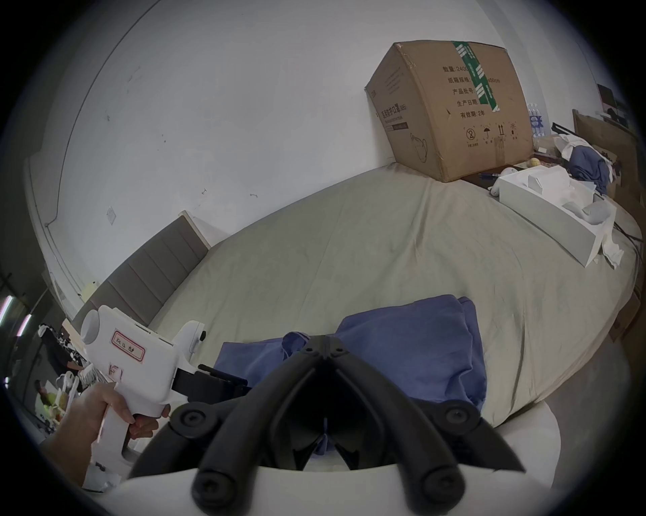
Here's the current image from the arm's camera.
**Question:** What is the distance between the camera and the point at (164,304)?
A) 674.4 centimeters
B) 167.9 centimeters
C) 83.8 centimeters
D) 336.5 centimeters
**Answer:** C

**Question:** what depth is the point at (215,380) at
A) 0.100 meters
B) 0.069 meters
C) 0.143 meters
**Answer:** C

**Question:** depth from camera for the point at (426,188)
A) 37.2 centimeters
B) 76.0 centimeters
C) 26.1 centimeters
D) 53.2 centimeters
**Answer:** D

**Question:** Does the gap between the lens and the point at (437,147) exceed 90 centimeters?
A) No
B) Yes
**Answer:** A

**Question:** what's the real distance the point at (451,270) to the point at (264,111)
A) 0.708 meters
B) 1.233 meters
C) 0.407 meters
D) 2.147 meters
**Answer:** B

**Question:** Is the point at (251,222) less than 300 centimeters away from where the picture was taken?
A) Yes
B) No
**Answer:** A

